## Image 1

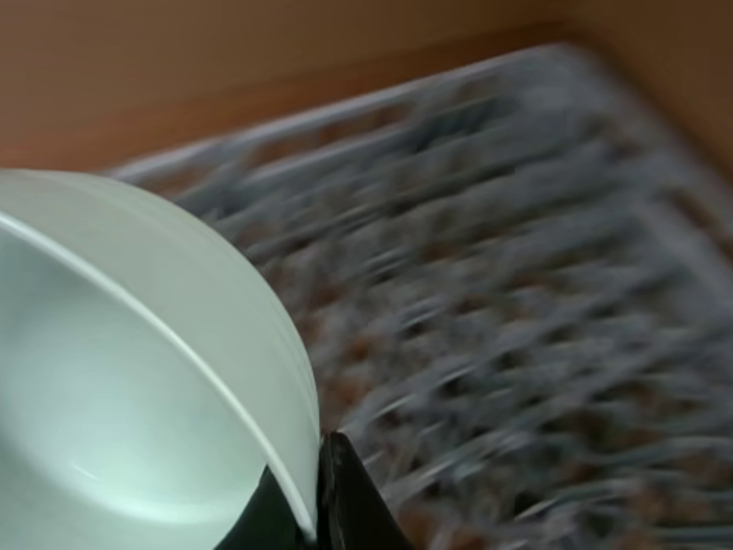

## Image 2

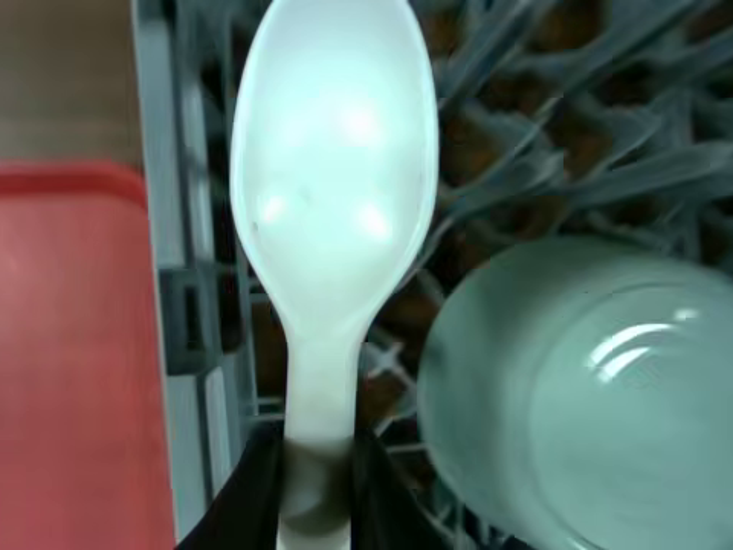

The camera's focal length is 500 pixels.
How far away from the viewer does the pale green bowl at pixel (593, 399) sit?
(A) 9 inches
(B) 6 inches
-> B
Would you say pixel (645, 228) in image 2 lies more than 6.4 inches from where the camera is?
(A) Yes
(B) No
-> A
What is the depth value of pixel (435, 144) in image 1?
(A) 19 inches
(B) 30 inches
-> A
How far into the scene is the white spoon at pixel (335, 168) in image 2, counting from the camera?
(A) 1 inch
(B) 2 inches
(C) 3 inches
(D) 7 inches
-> C
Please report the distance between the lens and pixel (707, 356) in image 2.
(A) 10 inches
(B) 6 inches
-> B
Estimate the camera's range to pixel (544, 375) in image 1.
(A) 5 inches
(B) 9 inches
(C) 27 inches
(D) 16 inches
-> D
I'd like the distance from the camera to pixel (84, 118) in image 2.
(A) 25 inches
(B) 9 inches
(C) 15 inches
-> B
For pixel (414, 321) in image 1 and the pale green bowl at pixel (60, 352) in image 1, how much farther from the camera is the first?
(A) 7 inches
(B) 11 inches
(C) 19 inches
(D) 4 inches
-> B
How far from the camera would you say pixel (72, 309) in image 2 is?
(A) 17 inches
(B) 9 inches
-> B
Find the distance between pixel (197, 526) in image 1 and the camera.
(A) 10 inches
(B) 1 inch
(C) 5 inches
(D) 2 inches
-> C
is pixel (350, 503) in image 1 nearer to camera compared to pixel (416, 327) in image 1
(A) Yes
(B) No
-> A
